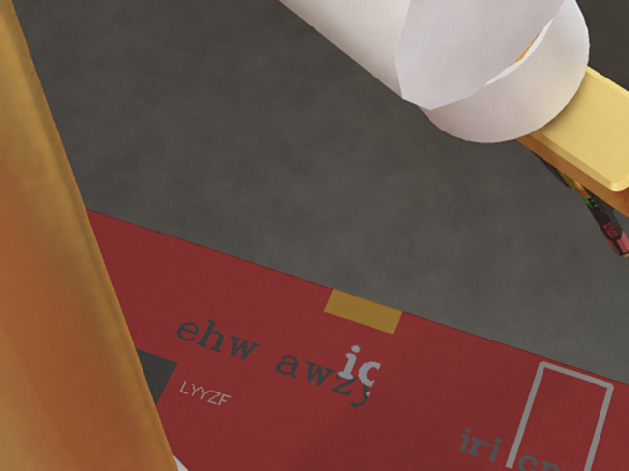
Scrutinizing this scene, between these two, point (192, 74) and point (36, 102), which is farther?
point (192, 74)

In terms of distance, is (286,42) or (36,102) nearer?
(36,102)

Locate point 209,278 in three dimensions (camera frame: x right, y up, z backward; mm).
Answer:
(-63, -26, -807)

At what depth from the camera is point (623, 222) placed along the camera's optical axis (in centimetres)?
181.9

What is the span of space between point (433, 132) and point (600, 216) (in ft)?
4.119

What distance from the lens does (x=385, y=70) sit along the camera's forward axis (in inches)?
14.60

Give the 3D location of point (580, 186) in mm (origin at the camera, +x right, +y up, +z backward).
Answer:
(122, 22, -617)

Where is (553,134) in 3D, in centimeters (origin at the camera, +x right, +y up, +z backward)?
(8.7, 3.7, -48.7)

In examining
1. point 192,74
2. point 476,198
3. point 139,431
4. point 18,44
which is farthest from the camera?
point 192,74

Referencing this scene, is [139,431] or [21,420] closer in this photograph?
[21,420]

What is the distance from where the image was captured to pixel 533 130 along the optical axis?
0.487 meters

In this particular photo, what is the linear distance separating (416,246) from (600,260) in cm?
24.6

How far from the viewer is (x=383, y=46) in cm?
36.0

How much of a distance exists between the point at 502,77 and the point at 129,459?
176mm

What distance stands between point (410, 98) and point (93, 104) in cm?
159.8

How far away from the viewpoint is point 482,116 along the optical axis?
1.538 ft

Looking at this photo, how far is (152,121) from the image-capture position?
191.7 cm

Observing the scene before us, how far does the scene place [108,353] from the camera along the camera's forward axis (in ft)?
1.121

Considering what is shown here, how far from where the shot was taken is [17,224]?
270 mm

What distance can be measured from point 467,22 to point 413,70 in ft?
0.071

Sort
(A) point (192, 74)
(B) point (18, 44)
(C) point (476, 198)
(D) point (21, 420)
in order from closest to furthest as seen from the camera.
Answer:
(B) point (18, 44), (D) point (21, 420), (C) point (476, 198), (A) point (192, 74)

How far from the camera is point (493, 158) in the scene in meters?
1.880

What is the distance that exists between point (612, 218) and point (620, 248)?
4.9cm
